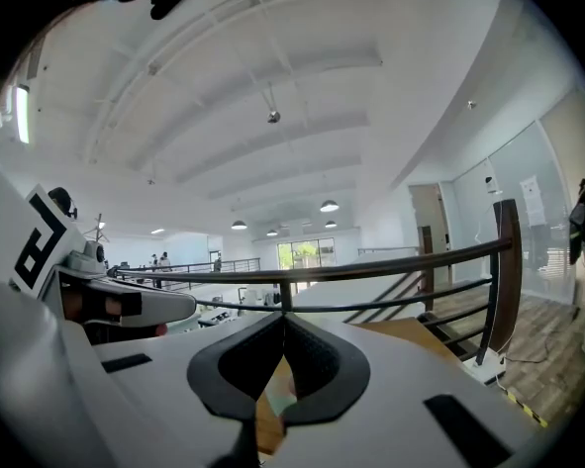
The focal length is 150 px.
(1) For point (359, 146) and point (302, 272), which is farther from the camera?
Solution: point (359, 146)
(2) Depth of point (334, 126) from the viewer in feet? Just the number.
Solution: 8.6
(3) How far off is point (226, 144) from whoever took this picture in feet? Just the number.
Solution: 8.8
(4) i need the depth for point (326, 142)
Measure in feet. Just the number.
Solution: 9.9
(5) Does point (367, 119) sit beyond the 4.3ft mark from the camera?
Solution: Yes
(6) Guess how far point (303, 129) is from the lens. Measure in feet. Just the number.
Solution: 8.7
